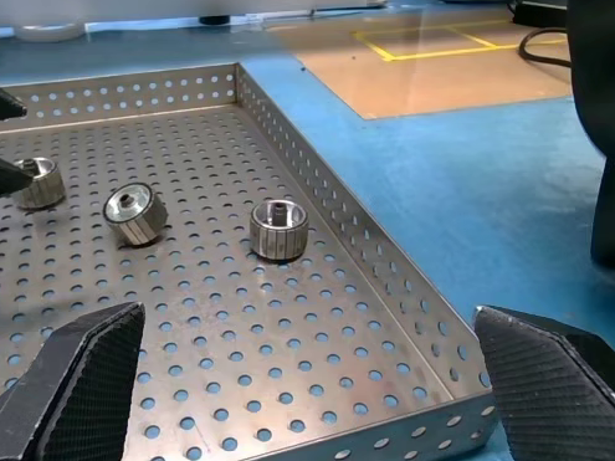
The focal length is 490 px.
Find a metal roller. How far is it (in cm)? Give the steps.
Location: (277, 223)
Edge pixels: (279, 200), (279, 260)
Apparent size = 260 - 200 = 60 px
Actual size: about 3.5 cm
Depth = focal length * actual size / apparent size = 490 * 3.5 / 60 = 28.6 cm
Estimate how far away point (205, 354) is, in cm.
23.0
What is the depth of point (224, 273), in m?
0.276
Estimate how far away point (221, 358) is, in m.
0.229
